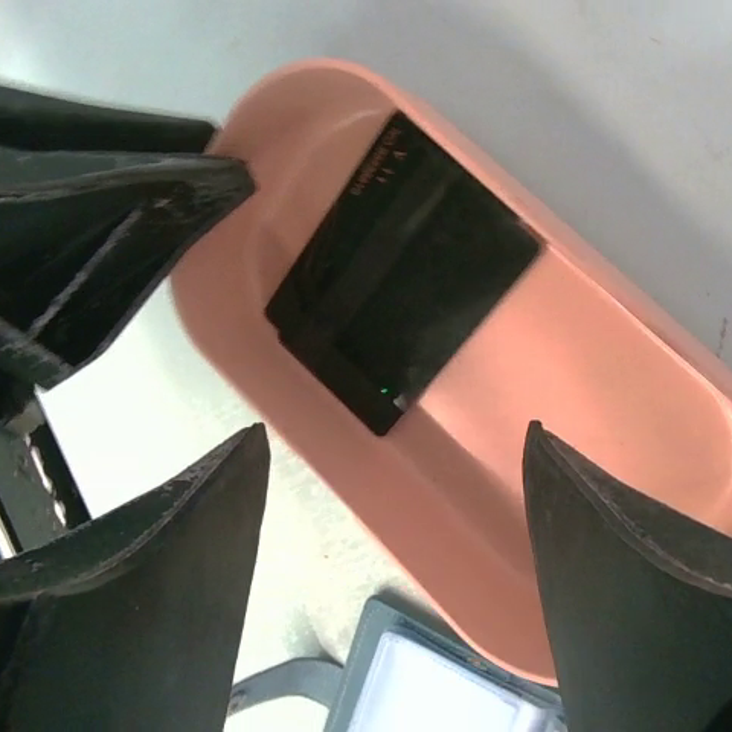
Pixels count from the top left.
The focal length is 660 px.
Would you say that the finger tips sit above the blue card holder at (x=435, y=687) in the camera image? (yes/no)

yes

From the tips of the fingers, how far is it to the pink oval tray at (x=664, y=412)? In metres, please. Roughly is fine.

0.09

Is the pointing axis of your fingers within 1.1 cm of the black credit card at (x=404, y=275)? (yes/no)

no

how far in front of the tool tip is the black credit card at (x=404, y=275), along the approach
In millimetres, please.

79

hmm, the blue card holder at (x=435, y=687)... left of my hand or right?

right

